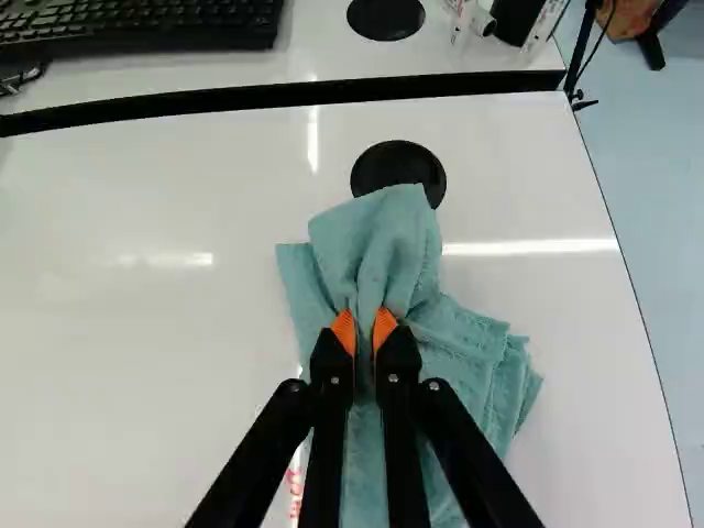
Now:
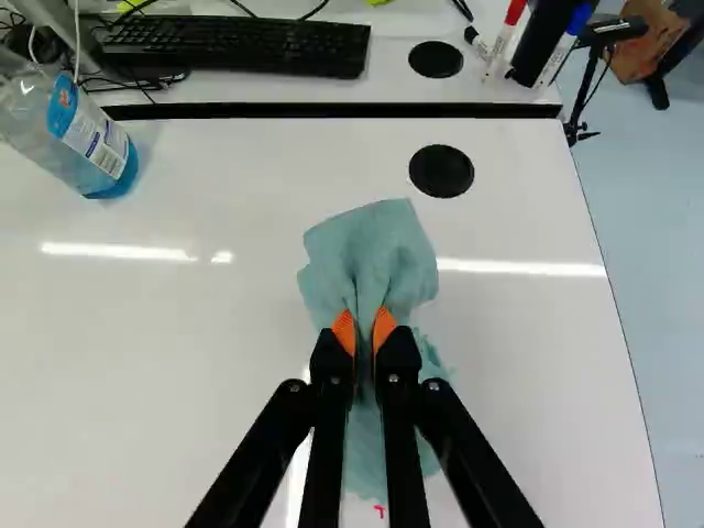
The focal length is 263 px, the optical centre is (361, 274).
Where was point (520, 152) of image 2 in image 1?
[512, 143]
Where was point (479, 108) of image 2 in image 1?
[450, 81]
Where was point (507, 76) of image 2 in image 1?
[487, 32]
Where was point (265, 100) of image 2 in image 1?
[145, 92]
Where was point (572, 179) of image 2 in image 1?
[588, 180]
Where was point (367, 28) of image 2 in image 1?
out of view
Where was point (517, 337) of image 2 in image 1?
[520, 441]
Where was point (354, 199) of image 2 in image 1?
[272, 235]
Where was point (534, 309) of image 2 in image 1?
[543, 393]
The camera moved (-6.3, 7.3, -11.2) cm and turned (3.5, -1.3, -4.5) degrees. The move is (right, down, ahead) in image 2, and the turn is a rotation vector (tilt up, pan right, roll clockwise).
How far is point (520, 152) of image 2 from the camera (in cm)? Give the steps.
Match in image 1: (512, 143)
Lens distortion: small
With the camera's turn undone = (512, 143) rotated by (-3.5, 1.3, 4.5) degrees = (525, 173)
Disparity in y = 173 - 152 = 21 px
Pixels from centre = 173 - 274 = -101 px
Depth = (focal length × move down - pixels from centre × move ahead) / disparity = (263 × 7.3 - (-101) × (-11.2)) / 21 = (1919.9 - 1131.2) / 21 = 788.7 / 21 = 37.6 cm
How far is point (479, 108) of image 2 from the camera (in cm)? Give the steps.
Match in image 1: (450, 81)
Lens distortion: small
With the camera's turn undone = (450, 81) rotated by (-3.5, 1.3, 4.5) degrees = (467, 111)
Disparity in x = 467 - 479 = -12 px
Pixels from centre = 467 - 361 = 106 px
Depth = (focal length × move right - pixels from centre × move ahead) / disparity = (263 × (-6.3) - 106 × (-11.2)) / (-12) = (-1656.9 - (-1187.2)) / (-12) = -469.7 / (-12) = 39.1 cm
